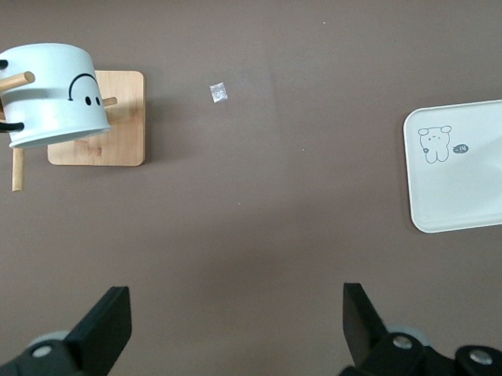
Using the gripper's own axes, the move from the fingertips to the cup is 7 in left, 4 in up and 7 in forward.
